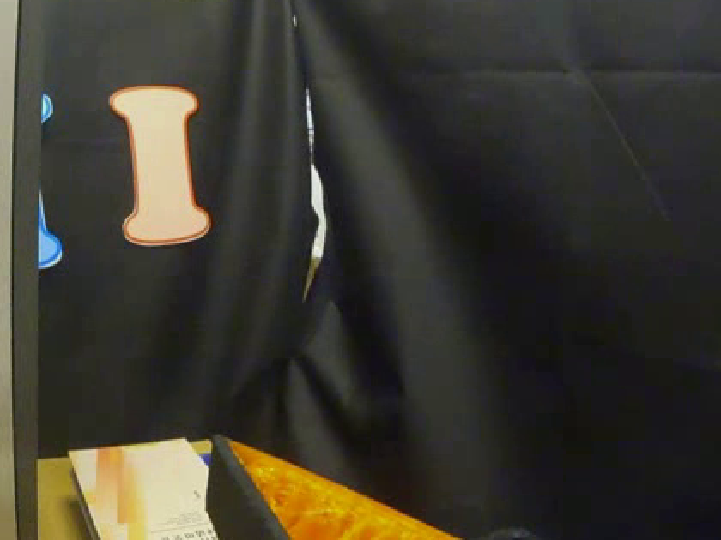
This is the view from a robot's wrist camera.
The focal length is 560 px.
### How much farther away does the spot at 301,335 sit than the spot at 514,376 (mm)? Answer in a sentence.
In this image, the spot at 301,335 is behind the spot at 514,376 by roughly 326 millimeters.

### If I'm looking through this camera, how far away is the white booklet at 153,518 (mm)? Answer in a sentence.
The white booklet at 153,518 appears at a camera distance of 547 millimeters.

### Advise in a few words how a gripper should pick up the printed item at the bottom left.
Grip its opposite edges gently

### I'd like to know which is nearer the camera: the spot at 395,463 or the spot at 320,350. Answer in a sentence.
Between the spot at 320,350 and the spot at 395,463, the nearer to the camera turns out to be the spot at 395,463.

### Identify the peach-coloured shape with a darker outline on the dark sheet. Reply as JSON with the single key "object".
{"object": "letter I"}

### I'd like the distance from the camera to the spot at 349,364. (in mm) Answer in a sentence.
Relative to the camera, the spot at 349,364 sits at a depth of 1059 millimeters.

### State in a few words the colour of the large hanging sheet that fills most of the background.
Black

